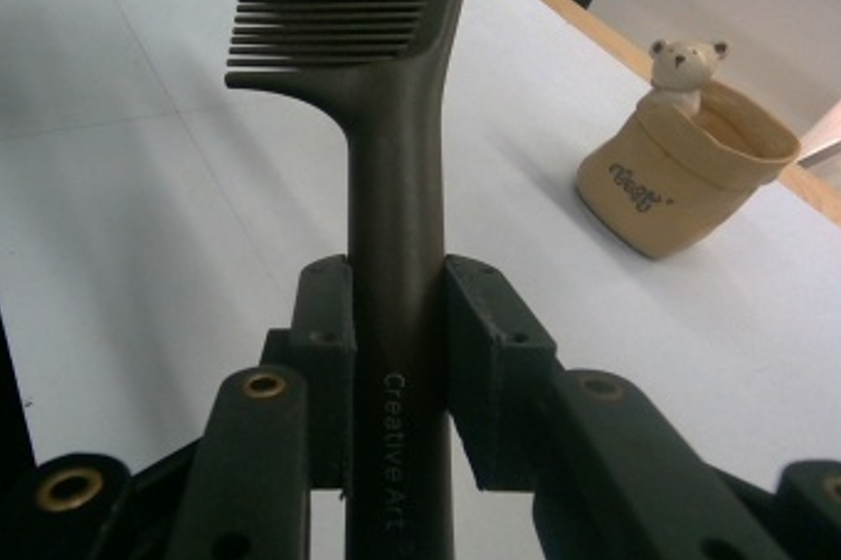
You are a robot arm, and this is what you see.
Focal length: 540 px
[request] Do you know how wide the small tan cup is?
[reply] ~7.1 centimetres
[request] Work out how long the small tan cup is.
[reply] ~10.0 centimetres
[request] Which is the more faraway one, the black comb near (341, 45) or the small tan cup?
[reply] the small tan cup
